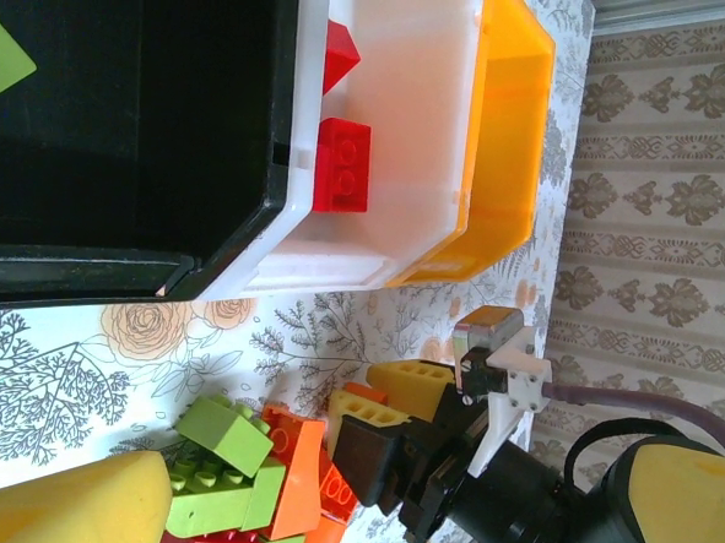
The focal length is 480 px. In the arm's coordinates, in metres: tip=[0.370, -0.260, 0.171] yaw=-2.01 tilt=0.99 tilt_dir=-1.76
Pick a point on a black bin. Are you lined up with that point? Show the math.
Black bin: at (141, 264)
Spot straight below the gripper: (58, 337)
Offset right in the picture ≈ 0.011 m
Offset up in the picture ≈ 0.031 m
Picture right, in the arm's axes = (cos(yaw), sin(yaw)) = (cos(-2.01), sin(-2.01)) = (-0.425, -0.905)
Picture up, in the arm's axes = (-sin(yaw), cos(yaw)) = (0.905, -0.425)
Move = offset right × picture right + offset up × picture up = 0.011 × (-0.425, -0.905) + 0.031 × (0.905, -0.425) = (0.023, -0.023) m
Goal = tip + move = (0.370, -0.260) + (0.023, -0.023) = (0.393, -0.283) m
Length of the move = √(0.023² + (-0.023)²) = 0.033 m
Lined up (within 0.02 m)? 0.033 ≥ 0.02, so no
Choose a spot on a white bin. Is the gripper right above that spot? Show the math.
White bin: at (399, 147)
Spot straight below the gripper: (58, 337)
Offset right in the picture ≈ 0.161 m
Offset up in the picture ≈ 0.072 m
Picture right, in the arm's axes = (cos(yaw), sin(yaw)) = (cos(-2.01), sin(-2.01)) = (-0.425, -0.905)
Picture up, in the arm's axes = (-sin(yaw), cos(yaw)) = (0.905, -0.425)
Move = offset right × picture right + offset up × picture up = 0.161 × (-0.425, -0.905) + 0.072 × (0.905, -0.425) = (-0.003, -0.176) m
Goal = tip + move = (0.370, -0.260) + (-0.003, -0.176) = (0.367, -0.436) m
Length of the move = √((-0.003)² + (-0.176)²) = 0.176 m
Lined up (within 0.02 m)? 0.176 ≥ 0.02, so no
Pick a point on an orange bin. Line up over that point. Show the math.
Orange bin: at (503, 135)
Spot straight below the gripper: (58, 337)
Offset right in the picture ≈ 0.281 m
Offset up in the picture ≈ 0.084 m
Picture right, in the arm's axes = (cos(yaw), sin(yaw)) = (cos(-2.01), sin(-2.01)) = (-0.425, -0.905)
Picture up, in the arm's axes = (-sin(yaw), cos(yaw)) = (0.905, -0.425)
Move = offset right × picture right + offset up × picture up = 0.281 × (-0.425, -0.905) + 0.084 × (0.905, -0.425) = (-0.043, -0.290) m
Goal = tip + move = (0.370, -0.260) + (-0.043, -0.290) = (0.327, -0.550) m
Length of the move = √((-0.043)² + (-0.290)²) = 0.293 m
Lined up to begin with (within 0.02 m)? 0.293 ≥ 0.02, so no
